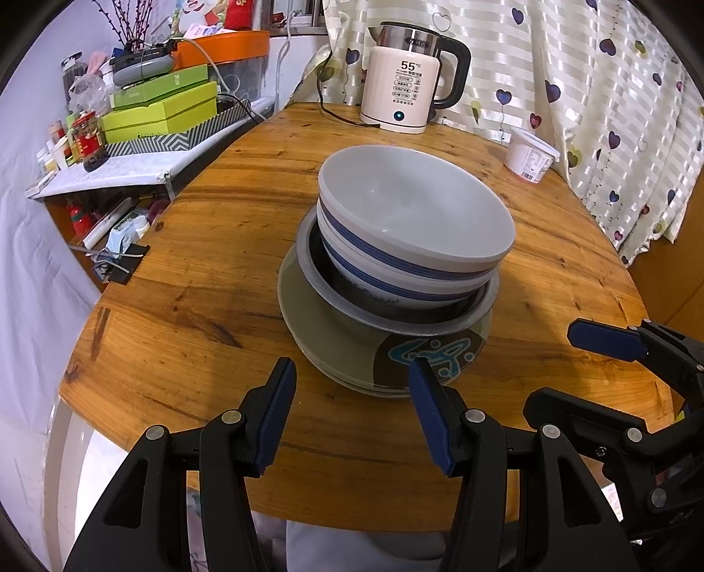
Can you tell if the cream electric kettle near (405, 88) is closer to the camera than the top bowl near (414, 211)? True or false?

False

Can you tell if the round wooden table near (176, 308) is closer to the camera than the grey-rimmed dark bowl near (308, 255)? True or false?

False

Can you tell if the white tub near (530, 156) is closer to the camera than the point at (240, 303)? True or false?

False

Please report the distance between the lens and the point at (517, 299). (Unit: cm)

23.1 cm

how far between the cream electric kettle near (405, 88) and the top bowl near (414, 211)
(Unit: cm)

41.2 cm

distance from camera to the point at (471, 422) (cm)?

7.2 cm

